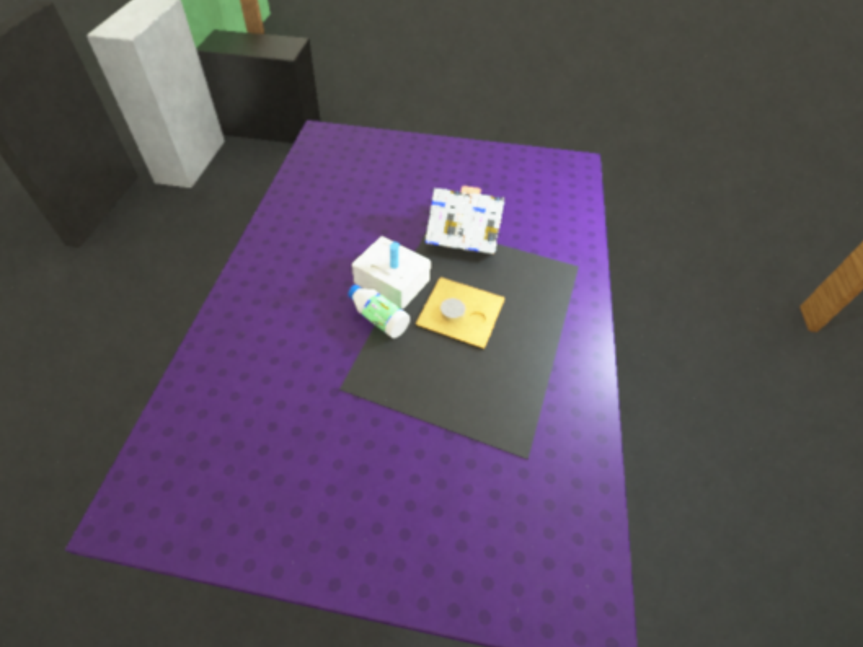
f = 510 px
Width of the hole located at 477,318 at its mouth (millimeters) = 33
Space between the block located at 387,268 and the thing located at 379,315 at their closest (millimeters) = 14
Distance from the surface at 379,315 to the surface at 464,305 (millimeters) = 178
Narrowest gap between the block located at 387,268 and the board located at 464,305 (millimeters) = 22
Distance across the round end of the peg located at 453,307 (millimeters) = 50
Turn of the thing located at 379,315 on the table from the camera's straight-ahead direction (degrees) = 52
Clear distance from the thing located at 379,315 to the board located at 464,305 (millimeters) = 17
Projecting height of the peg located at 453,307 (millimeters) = 15
